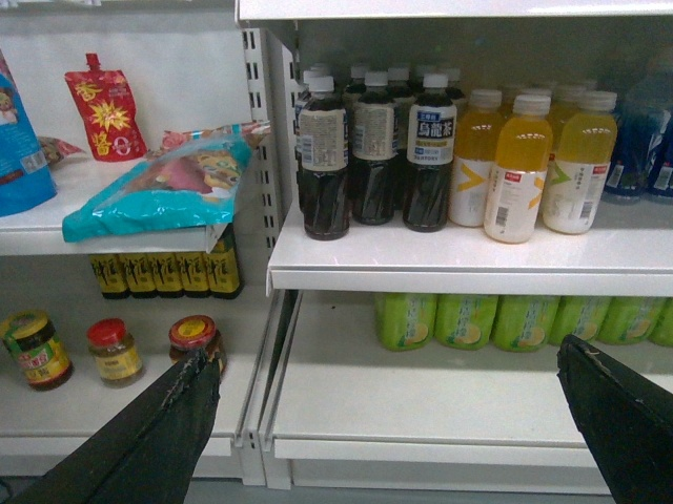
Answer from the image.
Prompt: Find the depth of the surface at 90,64.
Response: ~69.4 cm

Prompt: Find the depth of the surface at 125,449.
Response: ~6.7 cm

Prompt: Find the depth of the surface at 265,163.
Response: ~82.3 cm

Prompt: Find the depth of the surface at 402,70.
Response: ~56.2 cm

Prompt: Find the depth of the surface at 156,406.
Response: ~7.6 cm

Prompt: Find the depth of the surface at 465,216.
Response: ~60.1 cm

Prompt: Give the depth of the surface at 139,79 relative to the camera.
Response: ~74.6 cm

